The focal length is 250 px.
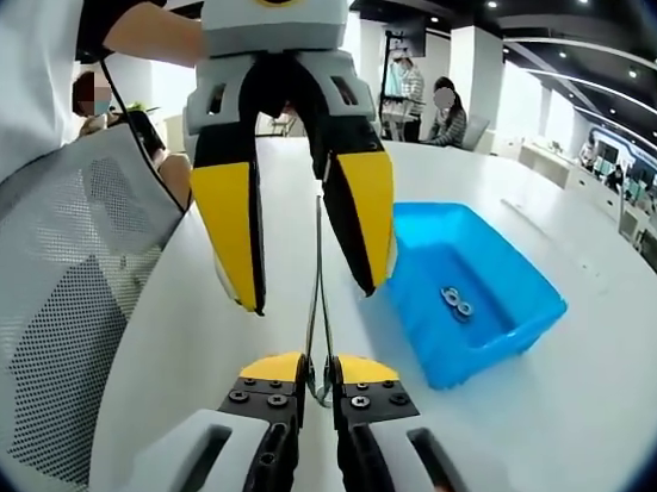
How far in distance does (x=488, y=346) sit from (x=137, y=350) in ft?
0.75

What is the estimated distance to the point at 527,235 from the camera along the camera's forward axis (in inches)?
12.36

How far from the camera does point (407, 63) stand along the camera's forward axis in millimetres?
1559

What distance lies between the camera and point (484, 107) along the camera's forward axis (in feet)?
10.24

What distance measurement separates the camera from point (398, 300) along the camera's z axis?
7.26 inches

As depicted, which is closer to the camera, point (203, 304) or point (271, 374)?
point (271, 374)

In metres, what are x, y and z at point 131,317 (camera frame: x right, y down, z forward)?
(-0.165, 0.062, 0.158)

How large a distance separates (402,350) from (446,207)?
0.16m

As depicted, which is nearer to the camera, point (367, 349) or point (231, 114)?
point (231, 114)

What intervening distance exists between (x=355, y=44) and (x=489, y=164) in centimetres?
391.5

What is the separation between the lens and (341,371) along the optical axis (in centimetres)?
9.2

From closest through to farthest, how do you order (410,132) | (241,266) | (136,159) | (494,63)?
(241,266) → (136,159) → (410,132) → (494,63)

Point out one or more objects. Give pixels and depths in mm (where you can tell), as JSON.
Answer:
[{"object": "blue container", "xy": [463, 355], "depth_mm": 105}, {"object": "tweezers", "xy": [320, 248]}, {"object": "bench", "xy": [606, 427]}]

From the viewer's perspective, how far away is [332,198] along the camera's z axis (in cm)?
9.5

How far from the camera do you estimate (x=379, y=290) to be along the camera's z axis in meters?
0.21

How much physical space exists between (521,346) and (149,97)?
16.204 feet

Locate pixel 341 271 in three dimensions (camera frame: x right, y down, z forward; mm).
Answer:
(12, 23, 231)

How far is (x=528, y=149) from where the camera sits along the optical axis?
2.10 m
